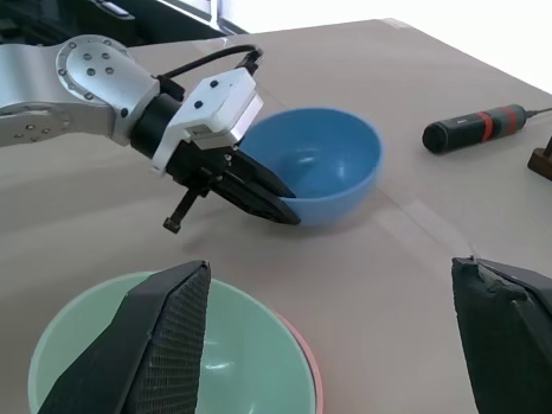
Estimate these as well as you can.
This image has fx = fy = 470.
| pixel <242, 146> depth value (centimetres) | 44.1 |
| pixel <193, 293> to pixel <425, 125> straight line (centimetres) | 54.7 |
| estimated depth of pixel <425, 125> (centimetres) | 58.4 |
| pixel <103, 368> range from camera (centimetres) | 6.3 |
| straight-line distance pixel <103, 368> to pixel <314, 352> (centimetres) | 26.4 |
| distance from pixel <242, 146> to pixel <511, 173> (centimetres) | 30.1 |
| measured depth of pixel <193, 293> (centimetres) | 9.1 |
